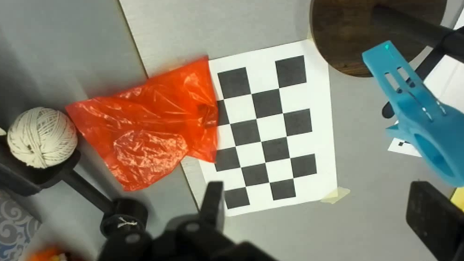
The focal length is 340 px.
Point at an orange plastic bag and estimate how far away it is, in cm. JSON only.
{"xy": [154, 125], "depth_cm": 48.1}
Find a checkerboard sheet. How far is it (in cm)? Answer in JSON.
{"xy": [270, 133], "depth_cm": 52.2}
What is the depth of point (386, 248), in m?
0.67
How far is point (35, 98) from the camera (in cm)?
47.2
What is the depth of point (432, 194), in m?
0.14
